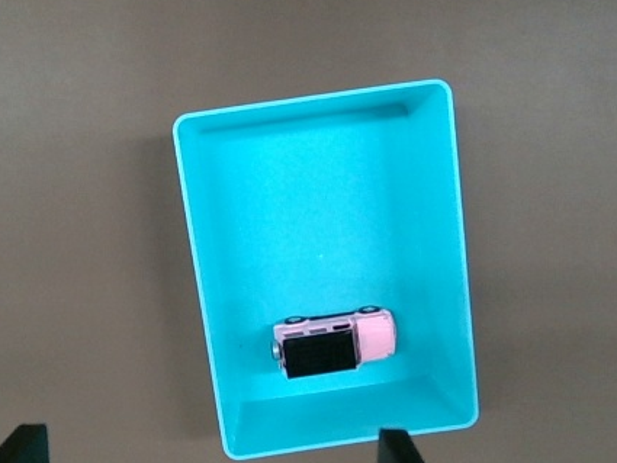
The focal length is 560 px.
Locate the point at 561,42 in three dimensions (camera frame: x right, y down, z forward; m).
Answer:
(0.255, -0.192, 0.595)

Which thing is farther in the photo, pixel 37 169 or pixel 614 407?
pixel 614 407

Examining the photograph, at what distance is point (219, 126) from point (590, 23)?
15.34 inches

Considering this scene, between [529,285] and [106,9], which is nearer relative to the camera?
[106,9]

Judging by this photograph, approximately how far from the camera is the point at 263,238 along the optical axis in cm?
58.6

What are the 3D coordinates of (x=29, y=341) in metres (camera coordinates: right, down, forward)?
(-0.299, 0.119, 0.576)

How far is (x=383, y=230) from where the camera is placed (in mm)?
597

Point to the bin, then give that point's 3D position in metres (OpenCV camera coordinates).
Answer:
(309,108), at (0.000, -0.113, 0.520)

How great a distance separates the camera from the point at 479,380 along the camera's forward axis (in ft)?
2.076

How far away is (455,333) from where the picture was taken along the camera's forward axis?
1.772 ft

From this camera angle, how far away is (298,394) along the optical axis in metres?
0.610

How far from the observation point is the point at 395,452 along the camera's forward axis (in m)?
0.135

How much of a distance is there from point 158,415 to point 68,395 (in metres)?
0.101

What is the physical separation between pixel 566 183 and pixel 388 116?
203 millimetres

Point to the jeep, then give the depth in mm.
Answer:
[336,346], 559 mm

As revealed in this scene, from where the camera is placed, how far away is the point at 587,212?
24.46 inches

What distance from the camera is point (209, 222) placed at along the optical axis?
1.881 feet

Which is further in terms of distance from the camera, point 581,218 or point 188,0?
point 581,218

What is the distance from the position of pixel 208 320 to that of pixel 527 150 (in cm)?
37.2
